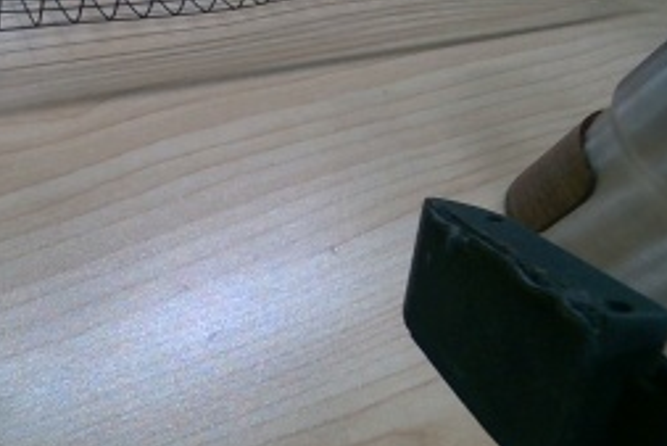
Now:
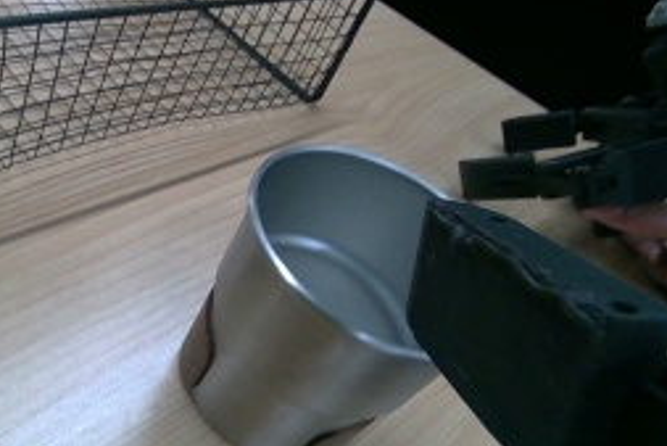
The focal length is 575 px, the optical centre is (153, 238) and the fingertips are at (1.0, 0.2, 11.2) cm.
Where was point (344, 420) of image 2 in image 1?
out of view
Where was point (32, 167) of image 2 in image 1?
[324, 2]
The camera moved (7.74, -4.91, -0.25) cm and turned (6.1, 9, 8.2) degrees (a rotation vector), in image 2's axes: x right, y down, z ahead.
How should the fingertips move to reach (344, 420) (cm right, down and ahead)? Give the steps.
Same point in image 1: out of view, so can't triangulate
Depth by eye ≈ 16.4 cm
Right of the camera = (x - centre x) × depth / focal length = (344 - 153) × 16.4 / 575 = 5.4 cm
Down from the camera = (y - centre y) × depth / focal length = (420 - 238) × 16.4 / 575 = 5.2 cm
From the fingertips = (right, down, depth) - fingertips = (5.4, 5.2, 16.4) - (1.0, 0.2, 11.2) = (4.4, 5.0, 5.2) cm
Would closing now pinch that exact spot? no
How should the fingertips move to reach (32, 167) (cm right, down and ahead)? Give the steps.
Same point in image 1: (324, 2)
Lens distortion: small
Without the rotation = (324, 2) rotated by (-6.1, -9, -8.2) degrees = (197, 62)
Disparity in x = 197 - 32 = 165 px
Pixels from centre = 197 - 153 = 44 px
Depth = (focal length × move right - pixels from centre × move ahead) / disparity = (575 × 7.74 - 44 × (-0.25)) / 165 = (4450.5 - (-11)) / 165 = 4461.5 / 165 = 27.0 cm
Right of the camera = (x - centre x) × depth / focal length = (32 - 153) × 27.0 / 575 = -5.7 cm
Down from the camera = (y - centre y) × depth / focal length = (167 - 238) × 27.0 / 575 = -3.3 cm
From the fingertips = (right, down, depth) - fingertips = (-5.7, -3.3, 27.0) - (1.0, 0.2, 11.2) = (-6.7, -3.5, 15.8) cm
Would closing now pinch that exact spot? no
